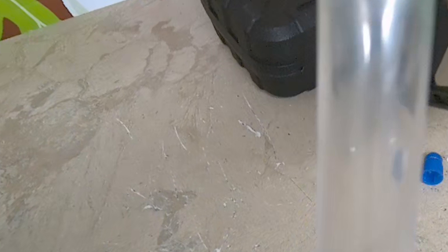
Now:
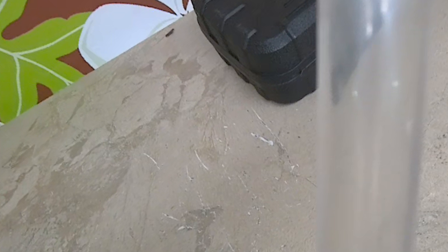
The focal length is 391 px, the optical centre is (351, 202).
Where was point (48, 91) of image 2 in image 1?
[15, 29]
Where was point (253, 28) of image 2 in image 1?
[260, 13]
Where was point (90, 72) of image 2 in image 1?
[67, 18]
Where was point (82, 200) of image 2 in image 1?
[38, 156]
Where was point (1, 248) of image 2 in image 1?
out of view
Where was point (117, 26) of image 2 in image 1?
out of view
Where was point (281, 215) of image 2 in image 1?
[259, 212]
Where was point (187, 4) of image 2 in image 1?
out of view
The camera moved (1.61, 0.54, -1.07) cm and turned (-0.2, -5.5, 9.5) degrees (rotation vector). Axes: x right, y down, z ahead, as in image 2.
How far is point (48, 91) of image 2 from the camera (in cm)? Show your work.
In image 1: (15, 29)
Lens distortion: small, but non-square pixels can throw off triangulation
Estimated depth: about 43.3 cm
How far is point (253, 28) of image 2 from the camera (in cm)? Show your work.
In image 1: (260, 13)
Lens distortion: small, but non-square pixels can throw off triangulation
Estimated depth: about 29.9 cm
